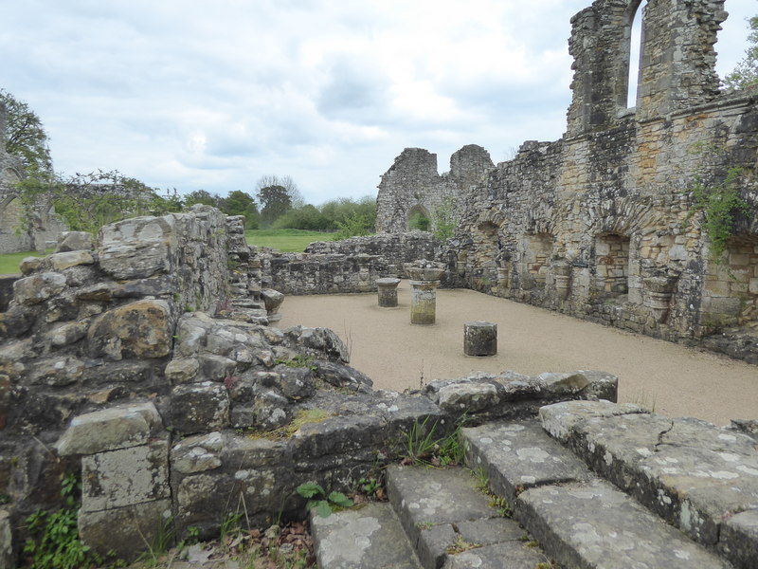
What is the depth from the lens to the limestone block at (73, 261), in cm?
282.8
